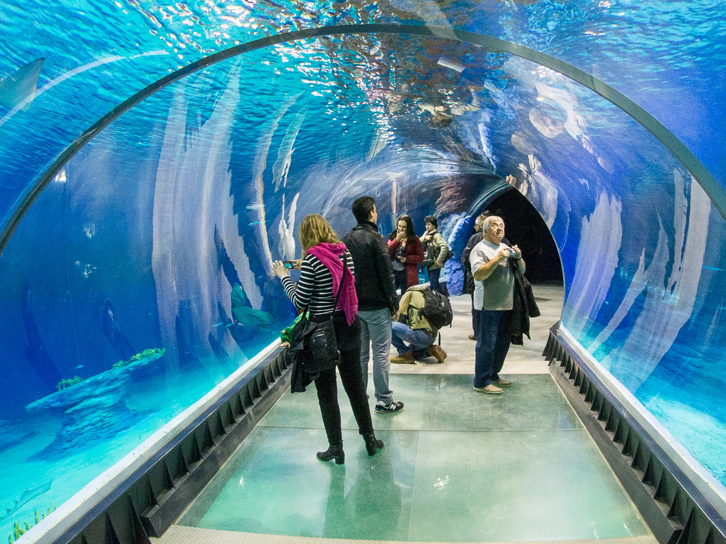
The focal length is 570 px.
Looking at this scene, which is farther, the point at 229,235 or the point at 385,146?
the point at 385,146

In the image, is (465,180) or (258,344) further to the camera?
(465,180)

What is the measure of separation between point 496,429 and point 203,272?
4.60 m

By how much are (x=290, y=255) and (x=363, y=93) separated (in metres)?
4.52

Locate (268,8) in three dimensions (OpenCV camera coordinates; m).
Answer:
(-0.62, -1.81, 4.00)

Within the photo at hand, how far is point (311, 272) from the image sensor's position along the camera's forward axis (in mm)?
4627

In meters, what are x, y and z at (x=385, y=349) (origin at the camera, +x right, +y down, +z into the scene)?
(0.28, 0.82, 6.09)

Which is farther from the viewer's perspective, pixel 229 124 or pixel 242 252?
pixel 242 252

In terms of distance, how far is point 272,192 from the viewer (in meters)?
10.1

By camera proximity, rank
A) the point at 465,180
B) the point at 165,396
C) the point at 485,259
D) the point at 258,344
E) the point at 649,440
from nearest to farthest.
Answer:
the point at 649,440 → the point at 485,259 → the point at 165,396 → the point at 258,344 → the point at 465,180

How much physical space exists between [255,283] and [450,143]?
4.61m

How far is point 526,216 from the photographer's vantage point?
22.4 m

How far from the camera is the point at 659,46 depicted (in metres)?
3.43

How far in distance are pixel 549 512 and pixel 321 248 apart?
2742mm

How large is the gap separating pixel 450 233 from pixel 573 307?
541 inches

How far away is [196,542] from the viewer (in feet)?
13.7

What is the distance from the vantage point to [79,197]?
688 cm

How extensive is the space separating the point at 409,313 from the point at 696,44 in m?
5.85

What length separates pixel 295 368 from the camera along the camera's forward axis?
4701 millimetres

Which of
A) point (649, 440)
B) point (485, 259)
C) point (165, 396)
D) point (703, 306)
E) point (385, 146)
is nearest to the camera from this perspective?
point (649, 440)

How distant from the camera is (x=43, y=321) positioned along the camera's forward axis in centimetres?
669

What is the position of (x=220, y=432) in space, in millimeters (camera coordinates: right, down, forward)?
(-1306, 1522, 5708)

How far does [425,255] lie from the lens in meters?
9.73
